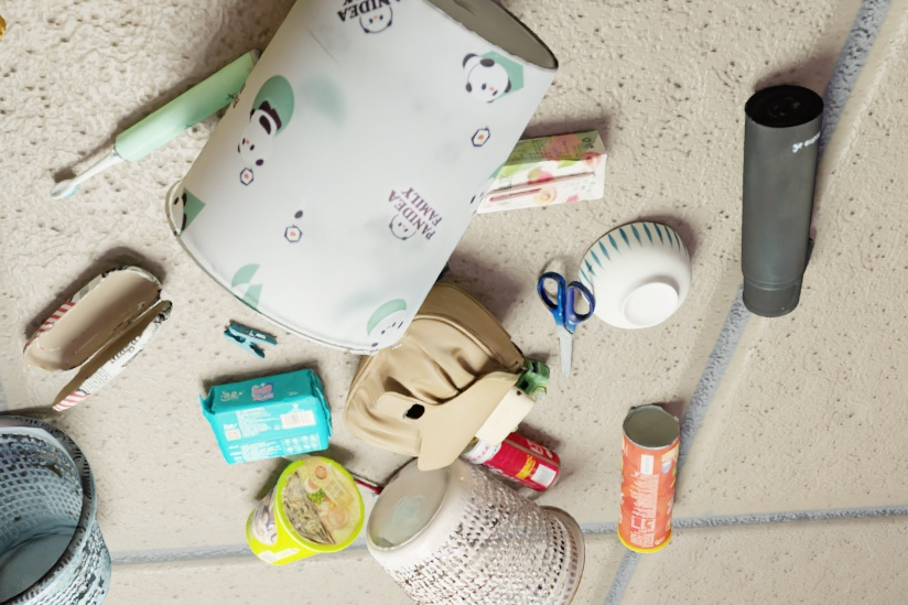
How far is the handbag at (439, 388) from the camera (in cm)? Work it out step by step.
Edges: (492, 313), (367, 443)
True size: about 18.5 cm
Size in pixels = sqrt((492 - 367)^2 + (443 - 313)^2) = 180 px
Focal length: about 1010 px
Depth = focal length * true size / size in pixels = 1010 * 18.5 / 180 = 103.8 cm
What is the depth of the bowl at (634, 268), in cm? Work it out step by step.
Edges: (577, 275), (691, 275)
True size: about 11.6 cm
Size in pixels = 691 - 577 = 114 px
Depth = focal length * true size / size in pixels = 1010 * 11.6 / 114 = 102.8 cm
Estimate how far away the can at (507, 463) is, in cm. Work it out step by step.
Edges: (475, 439), (558, 476)
True size: about 10.8 cm
Size in pixels = sqrt((558 - 475)^2 + (476 - 439)^2) = 91 px
Depth = focal length * true size / size in pixels = 1010 * 10.8 / 91 = 119.9 cm
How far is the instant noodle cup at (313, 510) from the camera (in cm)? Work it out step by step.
Edges: (247, 520), (364, 520)
True size: about 13.6 cm
Size in pixels = 364 - 247 = 117 px
Depth = focal length * true size / size in pixels = 1010 * 13.6 / 117 = 117.4 cm
